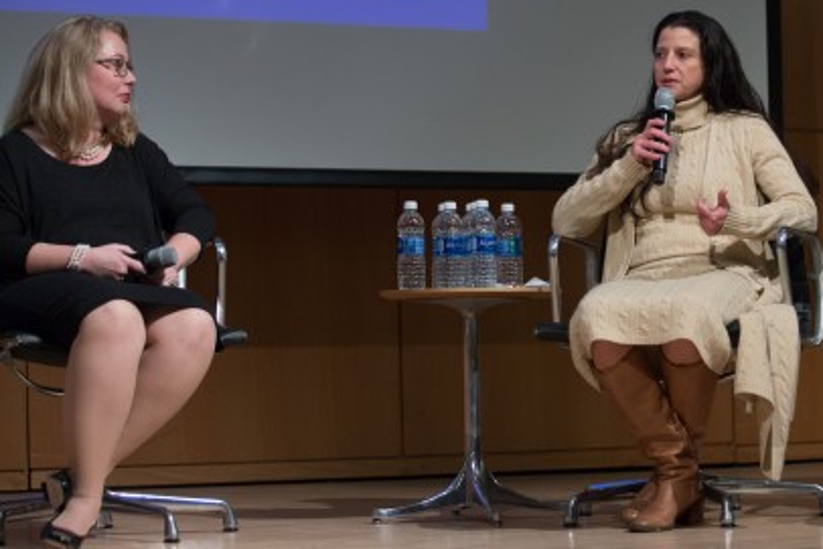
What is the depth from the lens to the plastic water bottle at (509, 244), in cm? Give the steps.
Opposite edges: (509, 201), (511, 287)
Actual size across the view ≈ 23.4 cm
Size in the image = √((511 − 509)² + (287 − 201)²) = 86 px
Focal length ≈ 1710 px
Distance from the camera = focal length × actual size ÷ size in the image = 1710 × 23.4 ÷ 86 = 465.3 cm
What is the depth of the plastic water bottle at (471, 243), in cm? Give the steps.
Opposite edges: (473, 200), (469, 286)
Actual size across the view ≈ 22.2 cm
Size in the image = √((473 − 469)² + (286 − 200)²) = 86 px
Distance from the camera = focal length × actual size ÷ size in the image = 1710 × 22.2 ÷ 86 = 441.4 cm
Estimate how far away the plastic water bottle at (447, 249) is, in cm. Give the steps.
Opposite edges: (446, 200), (446, 287)
Actual size across the view ≈ 22.8 cm
Size in the image = 287 − 200 = 87 px
Distance from the camera = focal length × actual size ÷ size in the image = 1710 × 22.8 ÷ 87 = 448.1 cm
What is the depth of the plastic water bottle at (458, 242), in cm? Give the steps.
Opposite edges: (455, 206), (455, 287)
Actual size across the view ≈ 21.0 cm
Size in the image = 287 − 206 = 81 px
Distance from the camera = focal length × actual size ÷ size in the image = 1710 × 21.0 ÷ 81 = 443.3 cm
